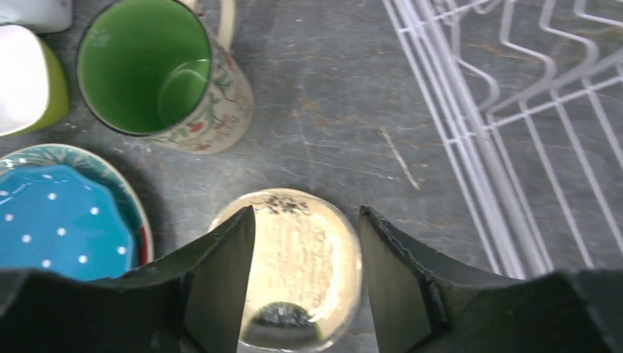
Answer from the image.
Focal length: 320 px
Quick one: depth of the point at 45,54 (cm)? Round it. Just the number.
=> 30
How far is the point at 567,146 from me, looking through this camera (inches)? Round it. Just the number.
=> 12
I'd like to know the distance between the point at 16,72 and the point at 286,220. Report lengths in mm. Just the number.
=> 312
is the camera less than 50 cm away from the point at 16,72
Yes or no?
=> Yes
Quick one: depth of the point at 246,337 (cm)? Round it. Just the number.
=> 31
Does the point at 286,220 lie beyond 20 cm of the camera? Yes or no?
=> Yes
